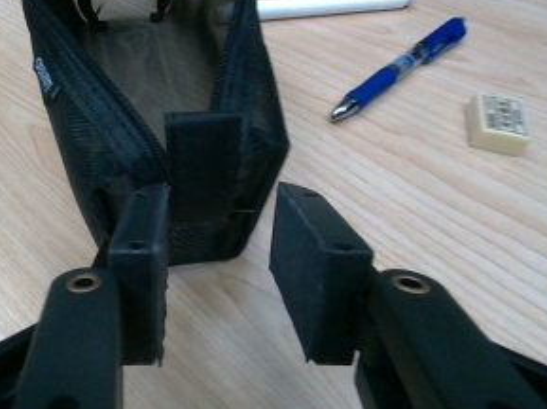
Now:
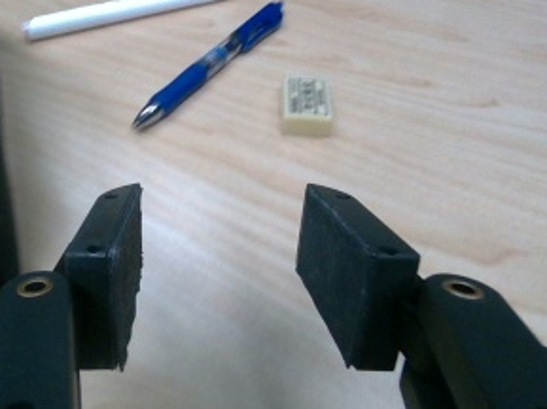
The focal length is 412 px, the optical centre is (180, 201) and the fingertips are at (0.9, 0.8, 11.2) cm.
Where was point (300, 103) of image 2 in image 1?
[497, 120]
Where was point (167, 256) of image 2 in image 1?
[372, 238]
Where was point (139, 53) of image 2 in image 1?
[321, 50]
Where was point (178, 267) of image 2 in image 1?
[383, 250]
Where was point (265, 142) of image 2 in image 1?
[454, 151]
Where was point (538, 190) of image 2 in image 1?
out of view
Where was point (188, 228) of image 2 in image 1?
[388, 217]
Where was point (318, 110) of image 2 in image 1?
[517, 130]
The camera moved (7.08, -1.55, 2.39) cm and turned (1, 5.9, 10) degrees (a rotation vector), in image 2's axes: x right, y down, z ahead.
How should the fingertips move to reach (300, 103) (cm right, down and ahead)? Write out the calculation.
Match in image 1: (497, 120)
Lens distortion: small
Without the rotation = (497, 120) rotated by (-1, -5.9, -10) degrees = (417, 86)
Shift in x = 417 − 300 = 117 px
Pixels from centre = 417 − 180 = 237 px
Depth = (focal length × move right − pixels from centre × move ahead) ÷ shift = (412 × 7.08 − 237 × 2.39) ÷ 117 = (2916.96 − 566.43) ÷ 117 = 2350.53 ÷ 117 = 20.1 cm
Right of the camera = (x − centre x) × depth ÷ focal length = (300 − 180) × 20.1 ÷ 412 = 5.9 cm
Down from the camera = (y − centre y) × depth ÷ focal length = (103 − 201) × 20.1 ÷ 412 = -4.8 cm
Offset = (right, down, depth) − fingertips = (5.9, -4.8, 20.1) − (0.9, 0.8, 11.2) = (5.0, -5.6, 8.9) cm
Between the fingers? no
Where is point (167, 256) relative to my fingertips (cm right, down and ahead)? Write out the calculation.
Match in image 1: (372, 238)
Lens distortion: small
Without the rotation = (372, 238) rotated by (-1, -5.9, -10) degrees = (327, 215)
Shift in x = 327 − 167 = 160 px
Pixels from centre = 327 − 180 = 147 px
Depth = (focal length × move right − pixels from centre × move ahead) ÷ shift = (412 × 7.08 − 147 × 2.39) ÷ 160 = (2916.96 − 351.33) ÷ 160 = 2565.63 ÷ 160 = 16.0 cm
Right of the camera = (x − centre x) × depth ÷ focal length = (167 − 180) × 16.0 ÷ 412 = -0.5 cm
Down from the camera = (y − centre y) × depth ÷ focal length = (256 − 201) × 16.0 ÷ 412 = 2.1 cm
Offset = (right, down, depth) − fingertips = (-0.5, 2.1, 16.0) − (0.9, 0.8, 11.2) = (-1.4, 1.3, 4.8) cm
Between the fingers? no
